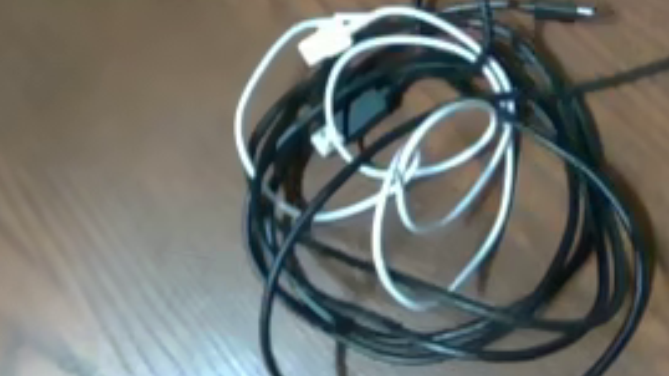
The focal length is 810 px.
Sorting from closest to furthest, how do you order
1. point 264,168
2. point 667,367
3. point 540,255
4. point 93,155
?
point 667,367 < point 540,255 < point 264,168 < point 93,155

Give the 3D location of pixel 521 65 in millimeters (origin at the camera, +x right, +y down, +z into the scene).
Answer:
(85, -57, 375)

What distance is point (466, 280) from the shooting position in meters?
0.365

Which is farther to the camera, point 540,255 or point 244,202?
point 244,202

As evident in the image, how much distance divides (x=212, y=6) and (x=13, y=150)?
139 mm

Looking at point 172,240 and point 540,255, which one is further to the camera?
point 172,240

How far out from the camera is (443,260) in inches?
14.57

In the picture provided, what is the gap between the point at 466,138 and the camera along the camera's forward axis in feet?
1.241

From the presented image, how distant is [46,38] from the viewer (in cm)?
45.4

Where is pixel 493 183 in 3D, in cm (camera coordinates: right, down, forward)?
(7.1, -0.3, 37.1)

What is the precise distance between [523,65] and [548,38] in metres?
0.018

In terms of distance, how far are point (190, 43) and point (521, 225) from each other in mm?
196

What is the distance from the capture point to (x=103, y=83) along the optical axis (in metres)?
0.437

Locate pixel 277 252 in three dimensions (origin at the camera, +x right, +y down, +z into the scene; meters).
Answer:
(-0.027, 0.030, 0.381)

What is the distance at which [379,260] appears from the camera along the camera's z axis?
0.369 m

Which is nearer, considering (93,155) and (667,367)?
(667,367)

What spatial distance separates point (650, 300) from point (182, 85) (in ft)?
0.809

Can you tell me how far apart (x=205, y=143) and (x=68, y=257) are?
0.095 meters

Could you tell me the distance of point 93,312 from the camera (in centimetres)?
41.1

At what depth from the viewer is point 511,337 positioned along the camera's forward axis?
0.356 metres

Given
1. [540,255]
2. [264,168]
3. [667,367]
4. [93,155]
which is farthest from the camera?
[93,155]

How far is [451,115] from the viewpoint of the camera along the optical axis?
0.382 metres

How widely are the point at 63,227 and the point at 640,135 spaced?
0.949 feet
